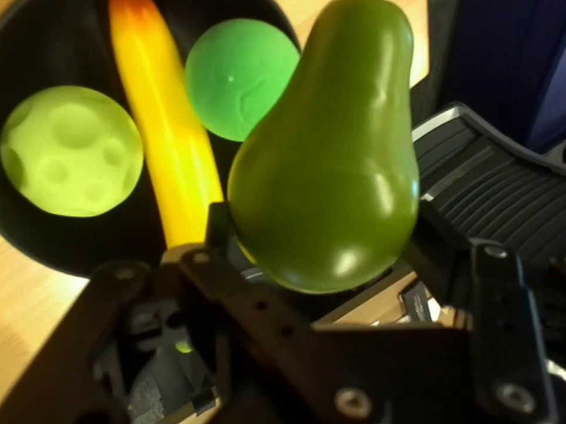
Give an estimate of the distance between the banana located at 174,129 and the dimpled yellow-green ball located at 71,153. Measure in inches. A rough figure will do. 2 in
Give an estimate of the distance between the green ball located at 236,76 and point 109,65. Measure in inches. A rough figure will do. 3 in
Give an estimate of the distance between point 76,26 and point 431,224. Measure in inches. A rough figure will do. 8 in
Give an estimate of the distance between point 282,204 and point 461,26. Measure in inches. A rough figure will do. 69 in
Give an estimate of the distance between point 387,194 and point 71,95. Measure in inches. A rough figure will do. 6 in
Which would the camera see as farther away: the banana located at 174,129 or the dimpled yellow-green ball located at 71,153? the banana
